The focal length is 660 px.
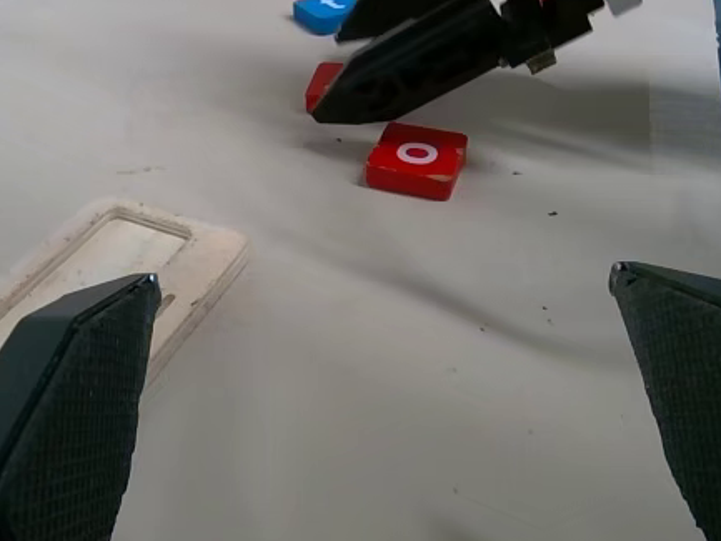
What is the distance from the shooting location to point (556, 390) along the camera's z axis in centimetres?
16.8

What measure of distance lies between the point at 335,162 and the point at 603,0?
0.339 ft

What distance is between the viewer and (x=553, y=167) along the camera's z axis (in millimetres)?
243

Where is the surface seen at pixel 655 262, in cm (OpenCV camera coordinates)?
(9.1, -0.3, 20.6)

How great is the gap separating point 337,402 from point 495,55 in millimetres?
129

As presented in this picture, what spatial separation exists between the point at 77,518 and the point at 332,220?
0.509 feet

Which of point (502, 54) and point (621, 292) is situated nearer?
point (621, 292)

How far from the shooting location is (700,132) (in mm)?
264

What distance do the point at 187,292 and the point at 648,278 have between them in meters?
0.130

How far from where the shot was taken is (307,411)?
162 mm

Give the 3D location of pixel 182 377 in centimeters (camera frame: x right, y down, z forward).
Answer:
(-4.6, 2.8, 16.9)

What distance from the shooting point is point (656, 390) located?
0.308 ft

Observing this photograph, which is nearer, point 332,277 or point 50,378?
point 50,378

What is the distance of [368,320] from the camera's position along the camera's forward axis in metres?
0.185

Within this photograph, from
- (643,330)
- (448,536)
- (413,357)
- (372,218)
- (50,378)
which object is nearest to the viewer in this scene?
(50,378)

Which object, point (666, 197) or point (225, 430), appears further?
point (666, 197)

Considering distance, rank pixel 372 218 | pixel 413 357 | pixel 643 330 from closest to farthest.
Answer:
pixel 643 330
pixel 413 357
pixel 372 218

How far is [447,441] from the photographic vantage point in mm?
156

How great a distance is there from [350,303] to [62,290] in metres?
0.085

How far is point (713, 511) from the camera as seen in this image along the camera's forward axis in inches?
3.16

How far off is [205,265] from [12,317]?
5.6cm

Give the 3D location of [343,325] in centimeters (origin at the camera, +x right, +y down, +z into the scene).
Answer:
(-0.5, 1.5, 18.4)

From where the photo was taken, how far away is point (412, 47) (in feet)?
0.719
